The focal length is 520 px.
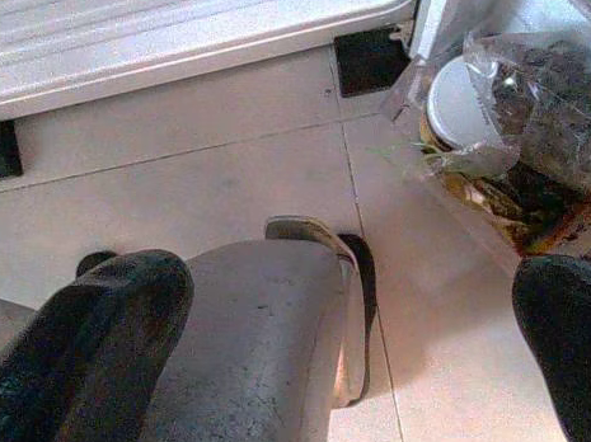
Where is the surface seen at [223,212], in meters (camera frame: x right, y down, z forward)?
(-0.086, -0.010, 0.623)

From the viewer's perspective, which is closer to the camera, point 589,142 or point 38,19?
point 589,142

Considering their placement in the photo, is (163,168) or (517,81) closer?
(517,81)

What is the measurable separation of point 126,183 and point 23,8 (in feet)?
0.693

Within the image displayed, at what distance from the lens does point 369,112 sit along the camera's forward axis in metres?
0.578

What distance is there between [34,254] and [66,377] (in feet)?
2.166

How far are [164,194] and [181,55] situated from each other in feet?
0.540

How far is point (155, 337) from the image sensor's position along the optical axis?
8.7cm

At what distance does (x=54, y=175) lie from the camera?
63.8 cm

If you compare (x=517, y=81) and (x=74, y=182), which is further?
(x=74, y=182)

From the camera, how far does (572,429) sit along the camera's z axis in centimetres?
8.3

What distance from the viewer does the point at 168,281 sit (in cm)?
9.3

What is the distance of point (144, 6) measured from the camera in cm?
54.8

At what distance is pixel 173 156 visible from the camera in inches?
24.36

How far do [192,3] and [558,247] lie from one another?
433 mm

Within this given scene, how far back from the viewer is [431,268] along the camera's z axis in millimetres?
585

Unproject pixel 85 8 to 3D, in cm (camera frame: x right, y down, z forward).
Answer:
(-22.0, -22.4, 54.5)

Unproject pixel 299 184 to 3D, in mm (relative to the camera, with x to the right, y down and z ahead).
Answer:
(5, -43, 607)

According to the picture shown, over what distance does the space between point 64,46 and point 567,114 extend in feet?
1.694

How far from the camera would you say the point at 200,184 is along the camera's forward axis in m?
0.621

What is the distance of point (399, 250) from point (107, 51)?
40.0cm
